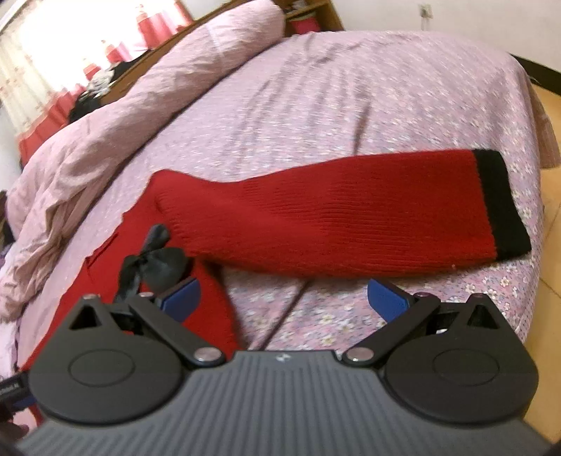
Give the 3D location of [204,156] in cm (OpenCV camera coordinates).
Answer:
(-13.0, -9.8, 40.0)

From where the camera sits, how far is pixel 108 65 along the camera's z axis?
1870 mm

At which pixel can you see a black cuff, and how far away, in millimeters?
(498, 200), 150 millimeters

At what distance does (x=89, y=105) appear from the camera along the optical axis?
5.490 feet

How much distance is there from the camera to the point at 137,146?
661mm

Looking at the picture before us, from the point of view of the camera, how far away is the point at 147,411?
0.03m

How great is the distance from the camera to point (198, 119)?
0.55 m

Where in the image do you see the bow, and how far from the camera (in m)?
(157, 259), 0.276 m

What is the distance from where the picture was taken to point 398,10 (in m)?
1.10

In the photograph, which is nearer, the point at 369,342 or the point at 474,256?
the point at 369,342

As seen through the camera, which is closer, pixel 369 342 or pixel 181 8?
pixel 369 342

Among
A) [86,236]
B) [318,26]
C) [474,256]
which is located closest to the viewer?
[474,256]

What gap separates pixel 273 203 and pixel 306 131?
0.12 meters

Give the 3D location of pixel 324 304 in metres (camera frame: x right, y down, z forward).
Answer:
(0.029, 0.064, 0.182)

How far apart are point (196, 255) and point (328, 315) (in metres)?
0.12

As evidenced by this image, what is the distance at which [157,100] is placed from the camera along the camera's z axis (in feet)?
2.04

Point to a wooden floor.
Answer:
(550, 246)

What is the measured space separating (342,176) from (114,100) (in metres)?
2.40

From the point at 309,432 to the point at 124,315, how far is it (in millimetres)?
72

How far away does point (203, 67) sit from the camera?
2.100 ft
